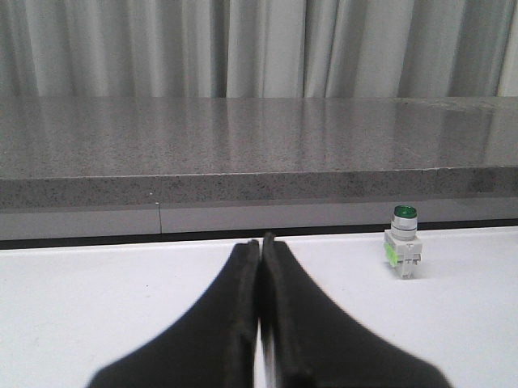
Q1. What is the true length of the green-capped white push-button switch at (403, 253), not its size in pixels?
A1. 8.4 cm

